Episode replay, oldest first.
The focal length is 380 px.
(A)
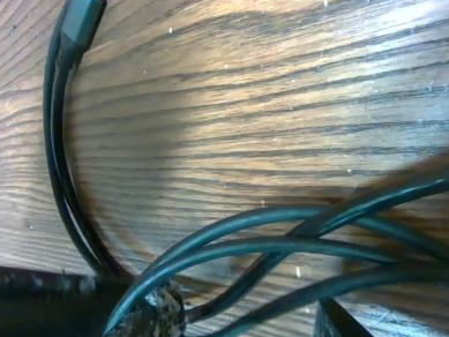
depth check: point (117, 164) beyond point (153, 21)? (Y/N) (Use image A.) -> Y.
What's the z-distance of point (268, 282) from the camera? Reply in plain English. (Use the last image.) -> Point (268, 282) lies at roughly 12.0 centimeters from the camera.
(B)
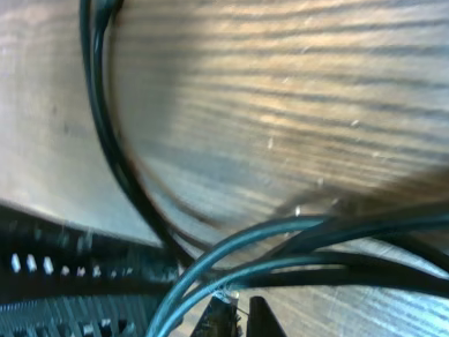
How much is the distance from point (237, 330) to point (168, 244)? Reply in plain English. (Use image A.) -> In the real scene, point (237, 330) and point (168, 244) are separated by 4.1 centimeters, point to point.
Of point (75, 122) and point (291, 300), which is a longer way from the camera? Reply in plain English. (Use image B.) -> Of point (75, 122) and point (291, 300), the one with the larger depth is point (75, 122).
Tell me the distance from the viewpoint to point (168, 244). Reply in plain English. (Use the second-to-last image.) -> Point (168, 244) has a depth from the camera of 14.8 centimeters.
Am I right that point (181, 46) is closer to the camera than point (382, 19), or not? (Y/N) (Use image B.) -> N.
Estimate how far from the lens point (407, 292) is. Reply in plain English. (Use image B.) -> The z-distance from the camera to point (407, 292) is 9.7 centimeters.
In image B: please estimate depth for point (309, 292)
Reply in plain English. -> The scene depth at point (309, 292) is 12.5 centimeters.
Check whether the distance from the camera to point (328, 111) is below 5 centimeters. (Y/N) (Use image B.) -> N.
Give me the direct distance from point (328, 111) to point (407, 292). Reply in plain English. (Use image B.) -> The distance separating point (328, 111) and point (407, 292) is roughly 5.3 centimeters.
